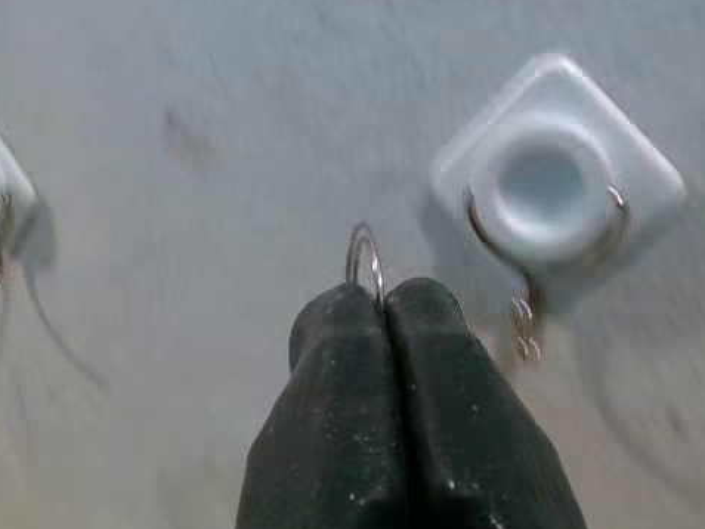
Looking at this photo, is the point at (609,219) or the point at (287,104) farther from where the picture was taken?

the point at (287,104)

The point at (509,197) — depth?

126mm

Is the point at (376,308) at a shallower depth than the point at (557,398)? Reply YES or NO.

YES

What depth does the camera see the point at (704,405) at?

117mm

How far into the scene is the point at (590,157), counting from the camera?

118mm

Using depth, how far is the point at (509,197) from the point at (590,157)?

17mm

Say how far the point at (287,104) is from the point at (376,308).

75mm

